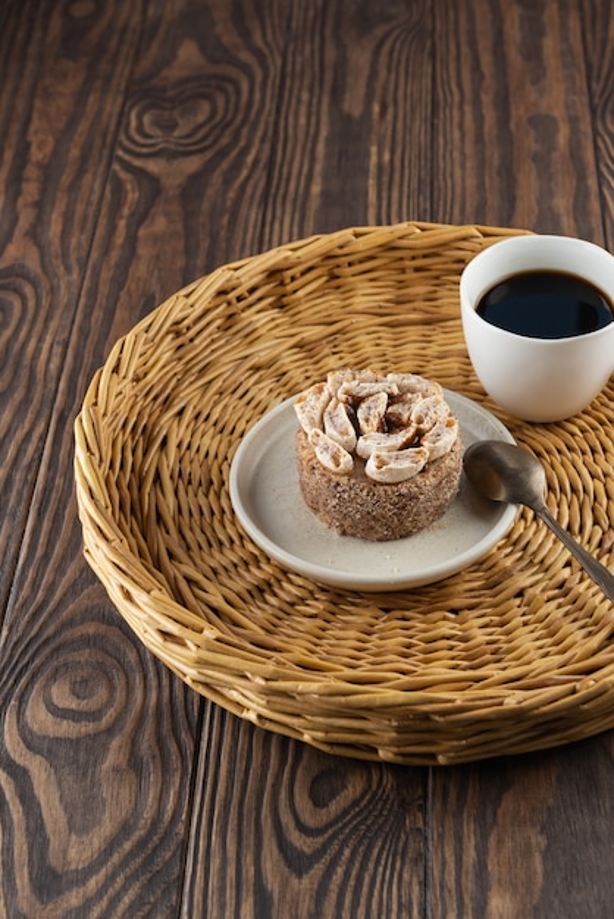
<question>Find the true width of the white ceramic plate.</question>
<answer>Around 128 millimeters</answer>
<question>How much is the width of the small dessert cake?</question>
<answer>Around 79 millimeters</answer>
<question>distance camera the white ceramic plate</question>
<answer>Around 871 millimeters</answer>
